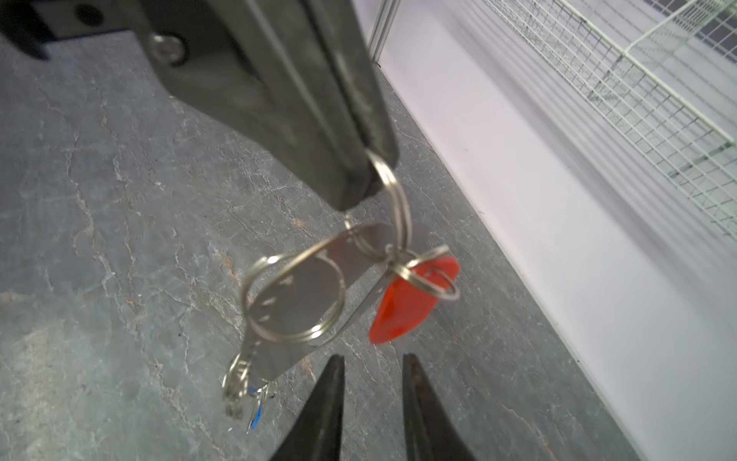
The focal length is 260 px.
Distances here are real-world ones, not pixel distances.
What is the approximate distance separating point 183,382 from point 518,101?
0.61 meters

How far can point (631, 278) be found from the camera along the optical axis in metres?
0.39

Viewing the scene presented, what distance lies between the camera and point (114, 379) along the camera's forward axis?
0.726ft

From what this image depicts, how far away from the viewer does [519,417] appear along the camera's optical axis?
343 millimetres

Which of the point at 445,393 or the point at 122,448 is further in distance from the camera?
the point at 445,393

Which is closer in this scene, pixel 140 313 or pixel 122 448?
pixel 122 448

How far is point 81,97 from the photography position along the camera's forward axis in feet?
1.12

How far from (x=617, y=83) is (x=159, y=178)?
52.2cm

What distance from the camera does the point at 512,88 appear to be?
479mm

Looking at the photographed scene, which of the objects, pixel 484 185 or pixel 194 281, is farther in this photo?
pixel 484 185

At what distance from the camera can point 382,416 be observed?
0.28 metres

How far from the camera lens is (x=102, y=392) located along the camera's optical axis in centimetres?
21.5

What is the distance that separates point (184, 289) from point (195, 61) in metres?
0.28

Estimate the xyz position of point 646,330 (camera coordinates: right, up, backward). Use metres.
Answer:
(0.410, -0.152, -0.386)

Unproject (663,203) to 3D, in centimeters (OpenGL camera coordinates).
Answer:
(40.0, 2.4, -35.4)

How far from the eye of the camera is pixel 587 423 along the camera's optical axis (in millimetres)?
378

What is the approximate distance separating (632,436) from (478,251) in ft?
1.11

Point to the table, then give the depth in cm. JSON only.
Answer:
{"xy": [100, 200], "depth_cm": 28.7}
